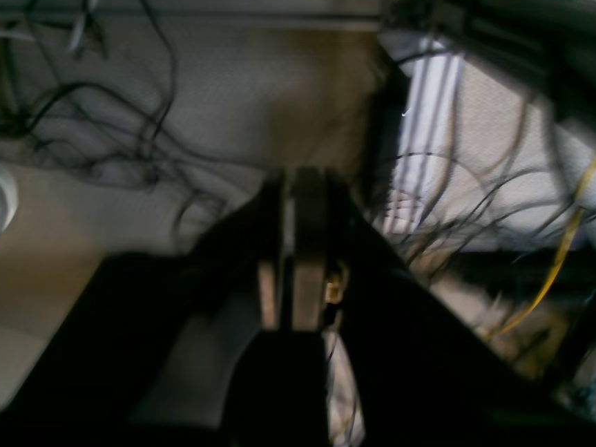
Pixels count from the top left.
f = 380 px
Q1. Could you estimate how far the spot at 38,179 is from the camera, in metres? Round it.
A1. About 0.73 metres

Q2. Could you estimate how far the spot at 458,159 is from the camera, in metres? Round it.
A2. About 0.69 metres

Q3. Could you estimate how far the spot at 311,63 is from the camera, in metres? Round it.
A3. About 0.58 metres

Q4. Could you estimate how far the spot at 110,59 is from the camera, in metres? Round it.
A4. About 0.59 metres

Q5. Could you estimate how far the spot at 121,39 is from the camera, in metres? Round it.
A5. About 0.57 metres

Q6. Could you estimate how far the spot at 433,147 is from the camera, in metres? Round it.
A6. About 0.63 metres

